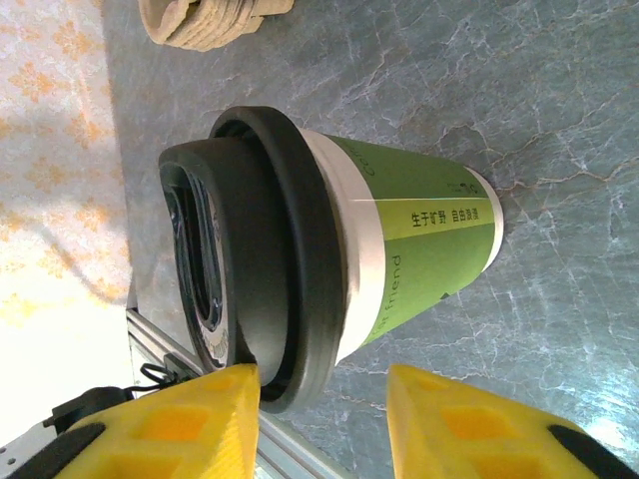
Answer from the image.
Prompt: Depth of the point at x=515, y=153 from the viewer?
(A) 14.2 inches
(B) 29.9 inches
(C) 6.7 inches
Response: C

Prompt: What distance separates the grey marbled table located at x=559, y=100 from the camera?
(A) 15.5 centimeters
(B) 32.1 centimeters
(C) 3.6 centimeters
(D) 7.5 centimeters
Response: A

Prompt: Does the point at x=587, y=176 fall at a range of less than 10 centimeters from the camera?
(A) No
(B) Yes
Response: A

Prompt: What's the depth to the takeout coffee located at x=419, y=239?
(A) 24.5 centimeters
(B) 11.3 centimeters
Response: B

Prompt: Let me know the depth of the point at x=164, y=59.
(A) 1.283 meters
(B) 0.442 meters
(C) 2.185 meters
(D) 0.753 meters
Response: B

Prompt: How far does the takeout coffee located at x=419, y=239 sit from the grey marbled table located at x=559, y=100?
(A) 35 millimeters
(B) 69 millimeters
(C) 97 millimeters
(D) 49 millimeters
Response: C

